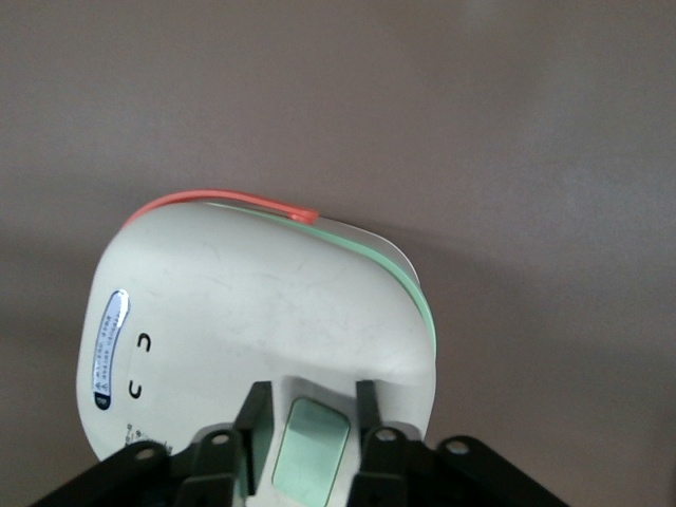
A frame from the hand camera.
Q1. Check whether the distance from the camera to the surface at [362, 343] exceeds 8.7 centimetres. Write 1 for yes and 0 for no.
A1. 1

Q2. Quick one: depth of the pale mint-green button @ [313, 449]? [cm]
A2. The camera is separated from the pale mint-green button @ [313, 449] by 18.8 centimetres.

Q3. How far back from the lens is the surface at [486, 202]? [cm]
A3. The surface at [486, 202] appears at a camera distance of 33.9 centimetres.

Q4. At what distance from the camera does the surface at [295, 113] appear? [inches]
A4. The surface at [295, 113] sits 14.0 inches from the camera.

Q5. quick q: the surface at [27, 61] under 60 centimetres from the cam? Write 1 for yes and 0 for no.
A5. 1

